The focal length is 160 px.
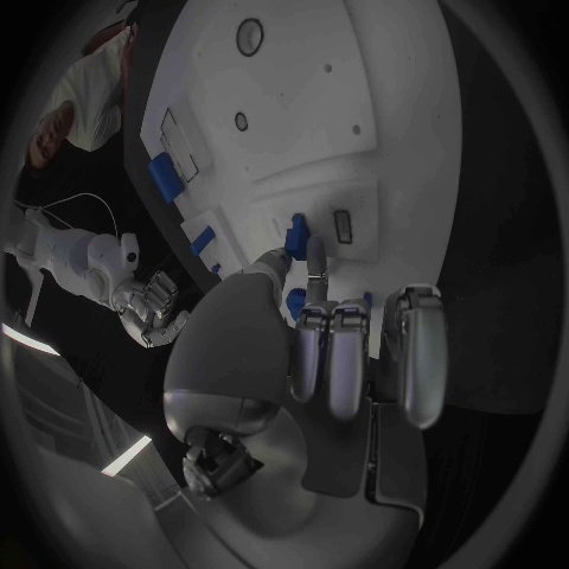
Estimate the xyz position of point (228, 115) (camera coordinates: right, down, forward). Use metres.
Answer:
(-0.045, -0.105, 0.094)

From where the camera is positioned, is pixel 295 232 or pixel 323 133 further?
pixel 295 232

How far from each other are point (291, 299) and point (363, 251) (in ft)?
0.360

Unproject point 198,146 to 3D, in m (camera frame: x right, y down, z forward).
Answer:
(-0.088, -0.111, 0.125)

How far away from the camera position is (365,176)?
0.085 metres

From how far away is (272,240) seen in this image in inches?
6.20

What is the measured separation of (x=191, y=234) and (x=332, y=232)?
24.6 centimetres

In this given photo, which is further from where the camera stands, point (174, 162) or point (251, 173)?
point (174, 162)

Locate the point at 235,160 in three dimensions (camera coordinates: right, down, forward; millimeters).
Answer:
(-47, -91, 128)

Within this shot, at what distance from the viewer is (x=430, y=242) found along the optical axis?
0.082 m

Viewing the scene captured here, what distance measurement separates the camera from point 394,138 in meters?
0.062

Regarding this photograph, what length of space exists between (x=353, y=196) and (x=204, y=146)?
5.80 inches

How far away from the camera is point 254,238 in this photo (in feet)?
0.610

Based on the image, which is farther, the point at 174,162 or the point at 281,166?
the point at 174,162

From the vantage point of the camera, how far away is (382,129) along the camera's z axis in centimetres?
6.3

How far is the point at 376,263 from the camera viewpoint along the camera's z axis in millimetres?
119

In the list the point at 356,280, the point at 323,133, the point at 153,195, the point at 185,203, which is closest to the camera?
the point at 323,133

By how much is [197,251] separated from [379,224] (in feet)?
0.658

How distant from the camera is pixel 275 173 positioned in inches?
4.62

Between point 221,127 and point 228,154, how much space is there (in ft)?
0.073

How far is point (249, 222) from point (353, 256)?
0.114m

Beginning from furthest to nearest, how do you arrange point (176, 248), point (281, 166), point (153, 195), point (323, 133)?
point (176, 248) → point (153, 195) → point (281, 166) → point (323, 133)

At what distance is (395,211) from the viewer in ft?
0.285
